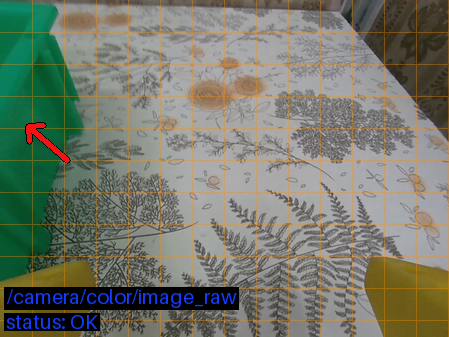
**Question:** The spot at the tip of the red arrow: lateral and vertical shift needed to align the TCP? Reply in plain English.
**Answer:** Aiming the tool tip at the spot at the tip of the red arrow without moving forward requires 10.8 centimeters to the left and 3.0 centimeters up.

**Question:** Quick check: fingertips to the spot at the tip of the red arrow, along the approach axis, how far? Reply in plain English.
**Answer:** The forward offset of the spot at the tip of the red arrow from the gripper's fingertips along the tool axis is 7.4 centimeters.

